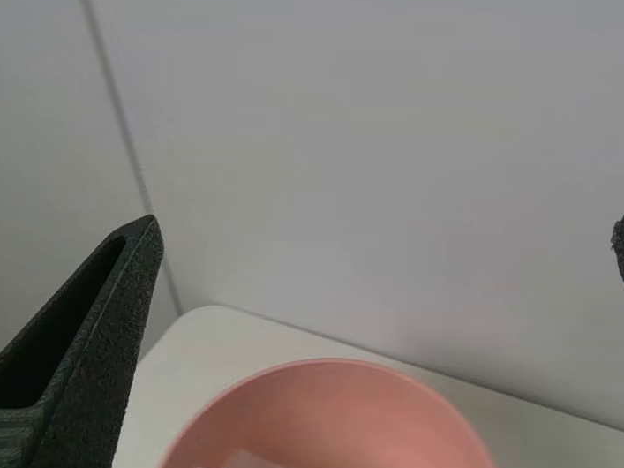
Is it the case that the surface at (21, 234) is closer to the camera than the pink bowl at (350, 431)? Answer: No
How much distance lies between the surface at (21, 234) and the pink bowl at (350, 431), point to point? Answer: 33.9 cm
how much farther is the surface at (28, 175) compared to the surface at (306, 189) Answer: 10.2 cm
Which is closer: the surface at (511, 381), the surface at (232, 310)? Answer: The surface at (511, 381)
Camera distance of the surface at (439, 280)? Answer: 32.3 cm
